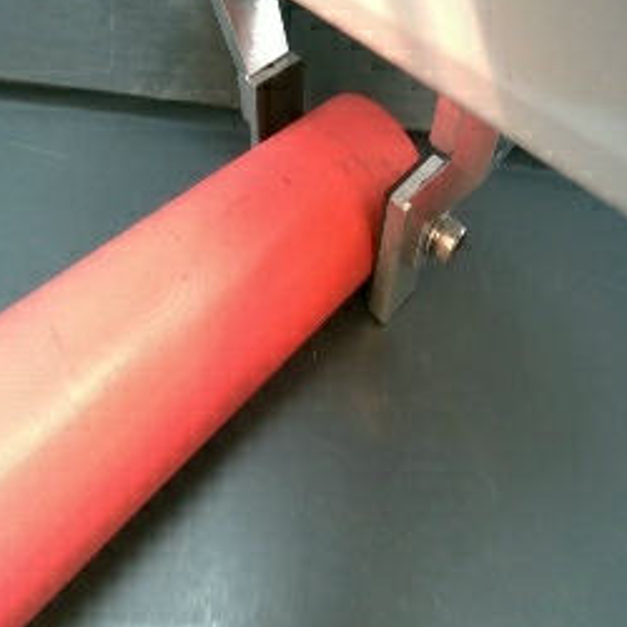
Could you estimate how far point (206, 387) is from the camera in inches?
3.87

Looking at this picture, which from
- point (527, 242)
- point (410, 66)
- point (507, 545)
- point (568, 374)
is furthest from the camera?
point (527, 242)

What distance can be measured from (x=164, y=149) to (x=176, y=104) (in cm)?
2.7

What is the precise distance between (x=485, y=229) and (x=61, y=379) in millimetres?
153

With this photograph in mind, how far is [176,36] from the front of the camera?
0.176m

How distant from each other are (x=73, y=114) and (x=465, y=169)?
18.0cm

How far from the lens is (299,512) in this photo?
10.3 centimetres

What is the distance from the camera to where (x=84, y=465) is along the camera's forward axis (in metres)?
0.082

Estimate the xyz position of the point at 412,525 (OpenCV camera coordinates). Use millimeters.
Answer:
(26, 42, 104)

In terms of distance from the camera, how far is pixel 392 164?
132 millimetres

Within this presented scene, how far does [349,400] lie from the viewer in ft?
0.396

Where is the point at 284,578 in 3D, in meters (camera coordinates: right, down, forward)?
(-0.007, 0.049, 0.096)

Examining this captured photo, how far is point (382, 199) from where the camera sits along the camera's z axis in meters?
0.128

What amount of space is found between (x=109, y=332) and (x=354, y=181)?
77 millimetres

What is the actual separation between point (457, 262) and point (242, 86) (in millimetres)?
95

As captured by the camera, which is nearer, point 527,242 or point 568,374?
point 568,374

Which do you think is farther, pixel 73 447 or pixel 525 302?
pixel 525 302

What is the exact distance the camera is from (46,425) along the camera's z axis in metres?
0.079

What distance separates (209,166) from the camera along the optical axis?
0.560ft

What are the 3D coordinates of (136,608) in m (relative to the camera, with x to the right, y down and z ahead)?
(-0.041, 0.052, 0.090)

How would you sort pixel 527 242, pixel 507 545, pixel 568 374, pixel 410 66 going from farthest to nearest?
pixel 527 242, pixel 568 374, pixel 507 545, pixel 410 66

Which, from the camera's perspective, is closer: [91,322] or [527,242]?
[91,322]

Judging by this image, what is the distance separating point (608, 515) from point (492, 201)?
0.330ft
